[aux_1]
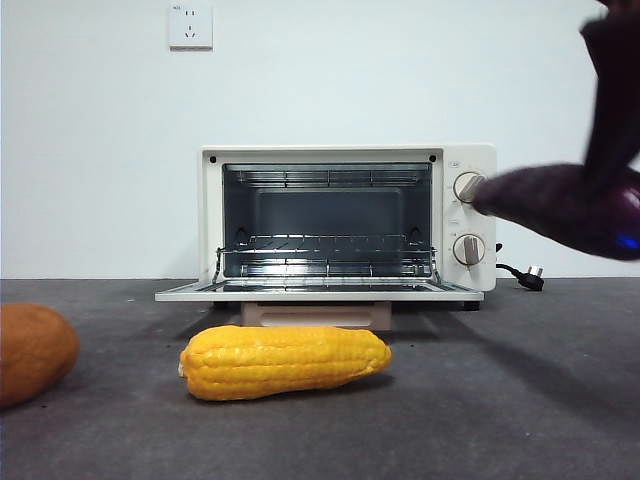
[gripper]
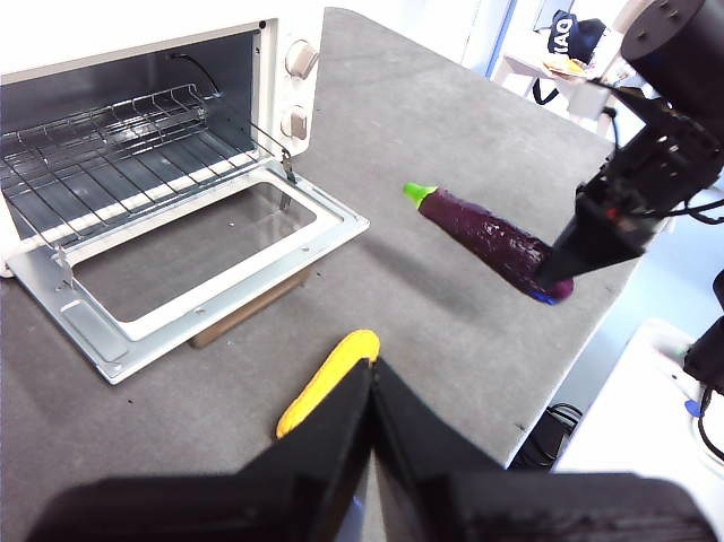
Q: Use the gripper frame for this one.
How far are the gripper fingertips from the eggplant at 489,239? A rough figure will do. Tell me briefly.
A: Distance from the fingertips to the eggplant at 489,239: 33 centimeters.
